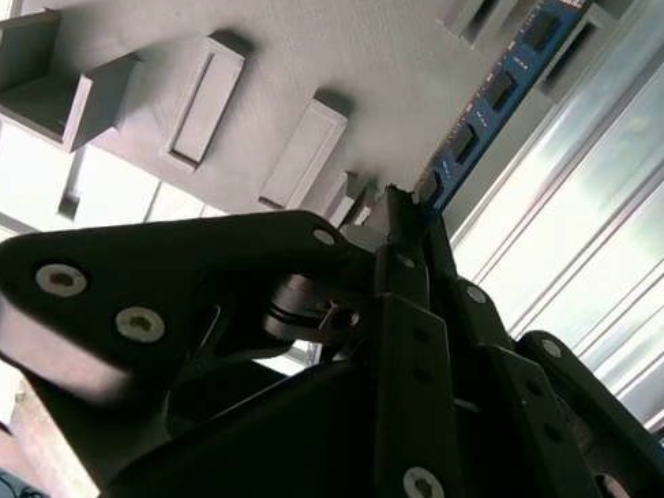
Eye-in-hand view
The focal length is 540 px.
* **relative depth the fixture plate seen at (x=274, y=38) wrt the spot at pixel (x=32, y=386):** 0.15m
* **camera-to-spot at pixel (x=307, y=15) distance:** 0.22m
* **farther target (the spot at pixel (x=344, y=37), the spot at pixel (x=220, y=298)):** the spot at pixel (x=344, y=37)
* **real distance the spot at pixel (x=147, y=287) to the fixture plate seen at (x=274, y=38):** 0.17m
* **the spot at pixel (x=32, y=386) → the spot at pixel (x=48, y=92) length:** 0.20m
* **farther item, the spot at pixel (x=147, y=287) vs the spot at pixel (x=48, y=92):** the spot at pixel (x=48, y=92)
* **straight-line distance the spot at pixel (x=233, y=14) to the spot at pixel (x=307, y=15):** 0.03m
* **the spot at pixel (x=233, y=14) depth value:** 0.22m
